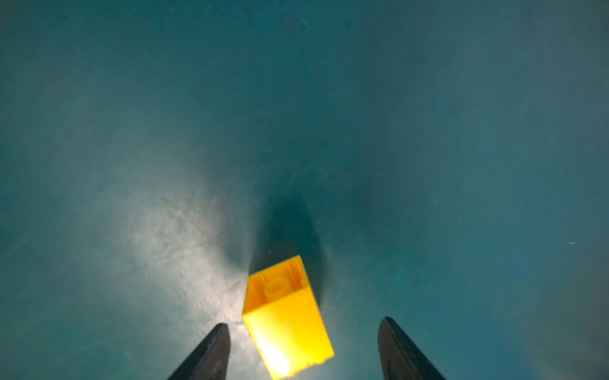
> In this picture, how far from the camera is the point at [68, 250], in meters? A rough figure will do.
0.11 m
> How far does the camera sit from the point at [232, 58], in meters? A rough figure will do.
0.10 m
> i need the depth for the point at [263, 138]
(in meters) A rough figure will do.
0.11 m
> camera to the point at [102, 186] distance pls
(in meters) A rough figure will do.
0.10 m
> depth of the point at [389, 84]
(in meters) A rough figure will do.
0.11 m
> Length of the straight line joining the point at [389, 84] and the point at [113, 166], in meters? A rough figure will do.
0.14 m
